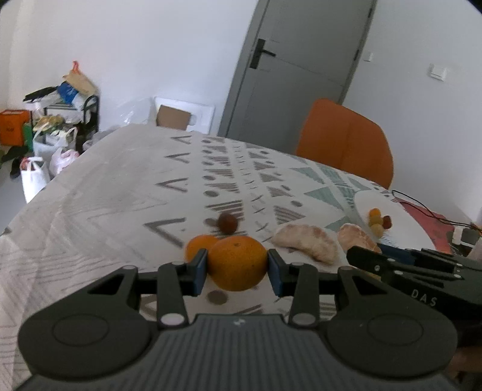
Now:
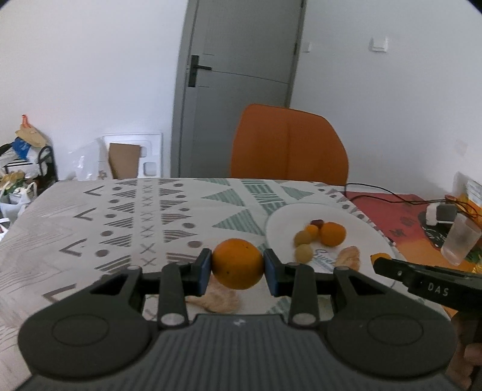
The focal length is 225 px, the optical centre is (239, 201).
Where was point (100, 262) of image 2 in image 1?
[211, 202]
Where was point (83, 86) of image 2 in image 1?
[144, 45]
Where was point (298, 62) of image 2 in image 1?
[356, 68]
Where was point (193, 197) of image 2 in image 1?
[281, 165]
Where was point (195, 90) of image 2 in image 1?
[256, 72]
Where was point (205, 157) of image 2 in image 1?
[251, 138]
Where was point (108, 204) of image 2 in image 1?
[201, 152]
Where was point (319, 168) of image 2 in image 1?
[367, 171]
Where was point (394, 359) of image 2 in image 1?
on the gripper
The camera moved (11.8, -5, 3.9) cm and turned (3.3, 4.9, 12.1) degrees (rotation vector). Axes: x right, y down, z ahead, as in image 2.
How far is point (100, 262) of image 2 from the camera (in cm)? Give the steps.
In image 1: (211, 202)
Lens distortion: too large to triangulate
Depth ≈ 23.5 cm
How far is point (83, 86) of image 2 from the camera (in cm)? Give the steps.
In image 1: (144, 45)
Lens distortion: too large to triangulate
Depth ≈ 115.8 cm
